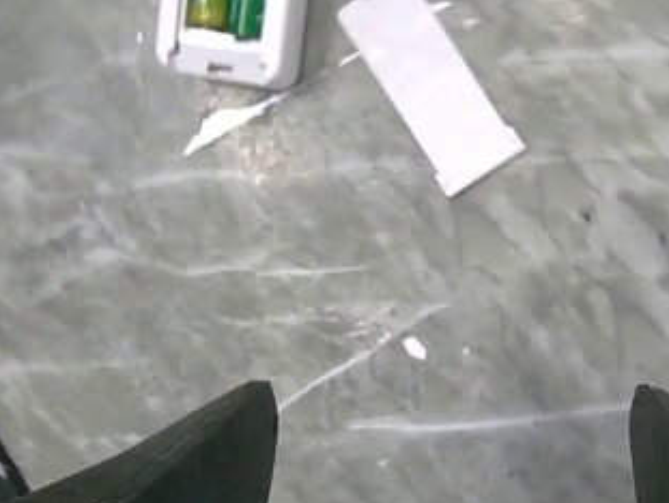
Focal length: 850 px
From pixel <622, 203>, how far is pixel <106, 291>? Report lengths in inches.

6.3 in.

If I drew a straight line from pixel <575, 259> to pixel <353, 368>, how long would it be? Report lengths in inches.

3.0 in.

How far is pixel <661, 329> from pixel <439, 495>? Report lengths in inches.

3.4 in.

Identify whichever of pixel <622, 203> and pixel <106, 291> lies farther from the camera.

Pixel <106, 291>.

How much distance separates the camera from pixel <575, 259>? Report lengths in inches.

9.6 in.

